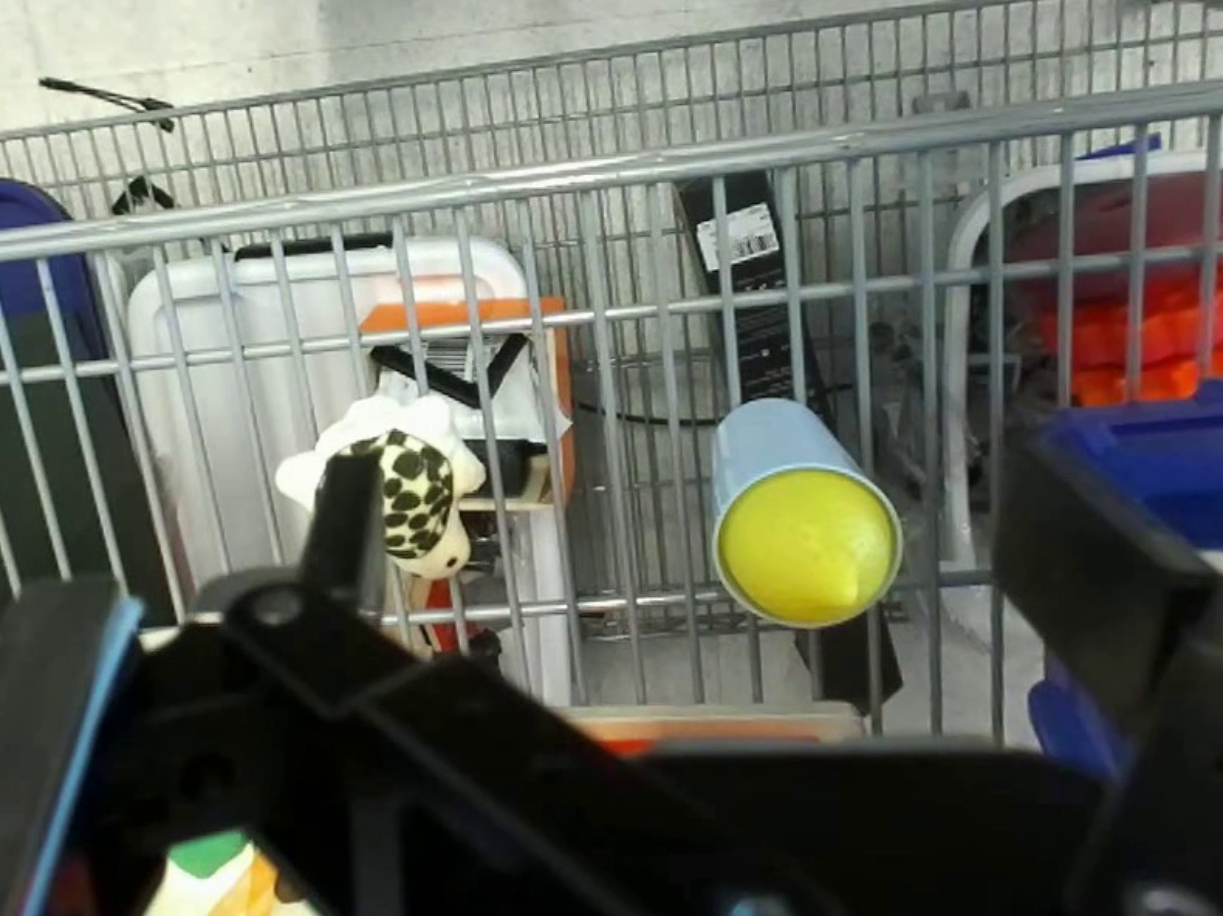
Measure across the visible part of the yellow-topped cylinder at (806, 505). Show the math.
Real size ≈ 4.7 cm
Edges: (720, 581), (855, 463)
Size in the image = √((855 − 720)² + (581 − 463)²) = 179 px
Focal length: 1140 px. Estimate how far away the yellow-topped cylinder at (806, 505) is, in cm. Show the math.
Distance = focal length × real size ÷ size in the image = 1140 × 4.7 ÷ 179 = 29.9 cm
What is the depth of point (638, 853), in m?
0.074
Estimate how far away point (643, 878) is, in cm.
7.2
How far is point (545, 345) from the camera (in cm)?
71.2
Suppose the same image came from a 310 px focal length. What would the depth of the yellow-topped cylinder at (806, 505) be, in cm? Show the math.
Distance = focal length × real size ÷ size in the image = 310 × 4.7 ÷ 179 = 8.1 cm
